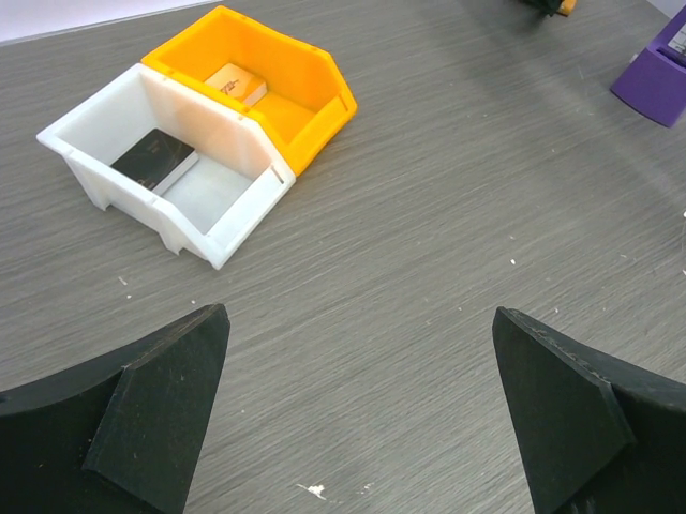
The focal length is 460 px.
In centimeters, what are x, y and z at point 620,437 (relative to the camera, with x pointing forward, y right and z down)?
(7.3, 4.5, 3.0)

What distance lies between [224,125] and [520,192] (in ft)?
1.037

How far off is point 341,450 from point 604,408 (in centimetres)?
31.2

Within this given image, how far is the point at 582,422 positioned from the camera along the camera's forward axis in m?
0.086

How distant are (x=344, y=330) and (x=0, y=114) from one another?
17.34 inches

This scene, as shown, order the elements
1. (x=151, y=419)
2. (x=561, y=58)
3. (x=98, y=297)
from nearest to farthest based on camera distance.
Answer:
(x=151, y=419) → (x=98, y=297) → (x=561, y=58)

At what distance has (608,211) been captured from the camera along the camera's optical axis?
49.3 centimetres

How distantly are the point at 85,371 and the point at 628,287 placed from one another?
489mm

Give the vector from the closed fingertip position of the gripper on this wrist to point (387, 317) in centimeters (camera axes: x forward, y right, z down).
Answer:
(26.8, 3.6, 3.6)

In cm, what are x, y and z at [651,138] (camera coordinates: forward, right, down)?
(55.6, 38.7, -14.9)

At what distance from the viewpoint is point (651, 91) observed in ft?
1.831

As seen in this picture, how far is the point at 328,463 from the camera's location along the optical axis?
1.165 ft

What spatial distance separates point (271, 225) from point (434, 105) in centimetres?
25.9

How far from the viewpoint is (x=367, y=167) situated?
0.504 meters

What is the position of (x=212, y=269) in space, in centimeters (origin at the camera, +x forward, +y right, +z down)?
(43.3, -11.9, 1.1)

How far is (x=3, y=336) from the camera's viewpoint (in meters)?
0.391

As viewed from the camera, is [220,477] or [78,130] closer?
[220,477]

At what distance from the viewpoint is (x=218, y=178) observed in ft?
1.578

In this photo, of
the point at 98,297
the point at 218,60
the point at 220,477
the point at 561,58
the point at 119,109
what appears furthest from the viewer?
the point at 561,58

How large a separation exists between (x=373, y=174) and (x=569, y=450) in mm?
429

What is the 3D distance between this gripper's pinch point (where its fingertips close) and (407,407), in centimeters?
25.7

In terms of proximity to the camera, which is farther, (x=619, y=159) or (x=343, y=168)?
(x=619, y=159)

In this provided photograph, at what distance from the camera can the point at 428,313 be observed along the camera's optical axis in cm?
42.2

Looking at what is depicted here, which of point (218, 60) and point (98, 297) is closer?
point (98, 297)

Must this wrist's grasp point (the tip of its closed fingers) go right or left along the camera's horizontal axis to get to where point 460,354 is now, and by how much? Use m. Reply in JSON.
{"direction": "right", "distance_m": 0.099}

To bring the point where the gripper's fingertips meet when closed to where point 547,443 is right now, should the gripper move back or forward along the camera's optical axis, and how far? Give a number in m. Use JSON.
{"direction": "back", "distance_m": 0.046}

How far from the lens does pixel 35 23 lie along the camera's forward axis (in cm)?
58.3
